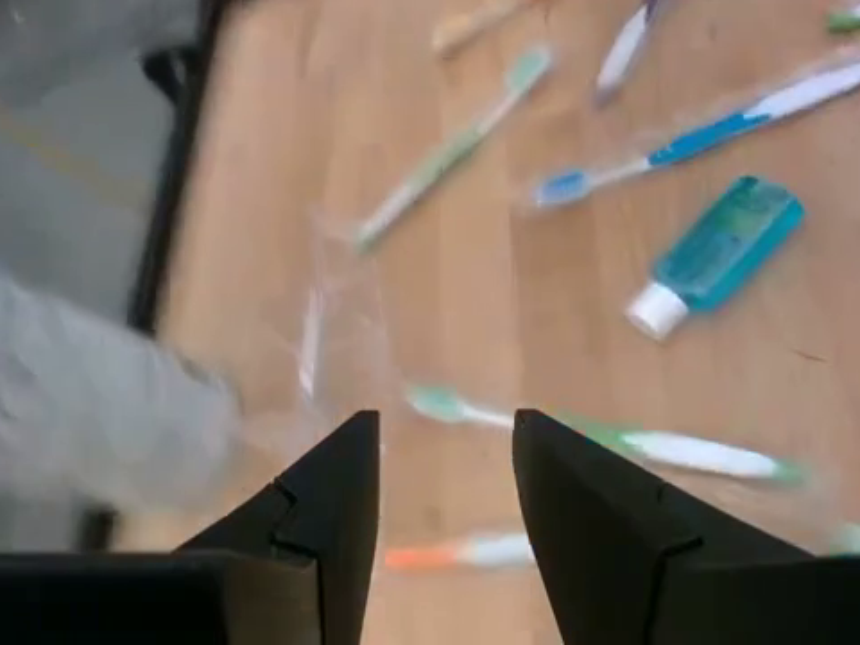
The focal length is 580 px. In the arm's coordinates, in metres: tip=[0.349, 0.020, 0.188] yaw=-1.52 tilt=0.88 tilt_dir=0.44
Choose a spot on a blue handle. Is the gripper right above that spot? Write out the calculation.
Blue handle: pixel (705, 137)
Going straight down, the gripper lands at: (586, 535)
Error right in the image ≈ 0.090 m
Error up in the image ≈ 0.195 m
Image right, in the arm's axes = (cos(yaw), sin(yaw)) = (cos(-1.52), sin(-1.52)) = (0.051, -0.999)
Image up, in the arm's axes = (-sin(yaw), cos(yaw)) = (0.999, 0.051)
Move = error right × image right + error up × image up = 0.090 × (0.051, -0.999) + 0.195 × (0.999, 0.051) = (0.199, -0.080) m
Target = tip + move = (0.349, 0.020) + (0.199, -0.080) = (0.548, -0.060) m
Distance to move = √(0.199² + (-0.080)²) = 0.214 m
Lined up (within 0.02 m)? 0.214 ≥ 0.02, so no
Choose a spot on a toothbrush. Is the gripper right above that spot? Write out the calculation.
Toothbrush: pixel (567, 187)
Going straight down, the gripper lands at: (586, 535)
Error right in the image ≈ 0.017 m (measured parallel to the ground, though from here the point appears left of the landing spot)
Error up in the image ≈ 0.189 m
Image right, in the arm's axes = (cos(yaw), sin(yaw)) = (cos(-1.52), sin(-1.52)) = (0.051, -0.999)
Image up, in the arm's axes = (-sin(yaw), cos(yaw)) = (0.999, 0.051)
Move = error right × image right + error up × image up = 0.017 × (0.051, -0.999) + 0.189 × (0.999, 0.051) = (0.190, -0.007) m
Target = tip + move = (0.349, 0.020) + (0.190, -0.007) = (0.539, 0.013) m
Distance to move = √(0.190² + (-0.007)²) = 0.190 m
Lined up (within 0.02 m)? 0.190 ≥ 0.02, so no
